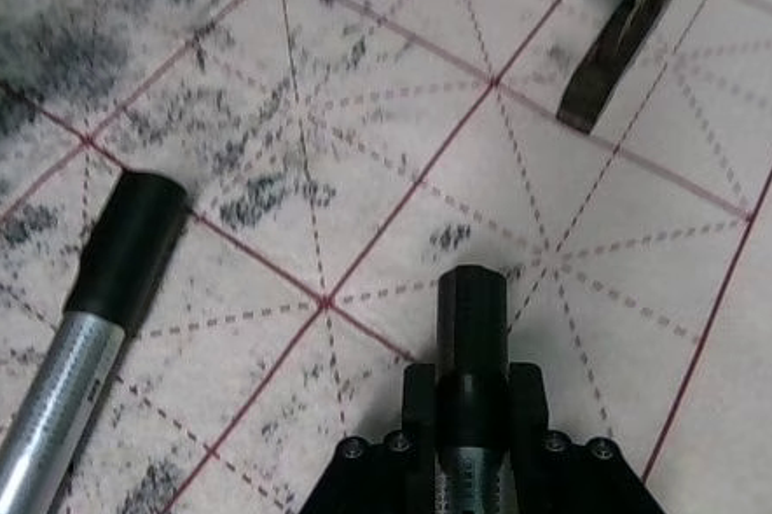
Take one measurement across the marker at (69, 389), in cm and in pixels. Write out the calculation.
Physical span: about 1.7 cm
Opposite edges: (34, 374), (97, 402)
Span in the image = sqrt((97 - 34)^2 + (402 - 374)^2) = 69 px
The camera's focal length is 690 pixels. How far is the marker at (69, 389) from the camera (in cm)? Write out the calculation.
Depth = focal length * physical span / span in the image = 690 * 1.7 / 69 = 17.0 cm
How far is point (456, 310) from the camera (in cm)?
15.9
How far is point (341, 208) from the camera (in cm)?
22.0
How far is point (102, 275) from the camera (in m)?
0.187
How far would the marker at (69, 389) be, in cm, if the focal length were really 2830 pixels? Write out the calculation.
Depth = focal length * physical span / span in the image = 2830 * 1.7 / 69 = 69.7 cm
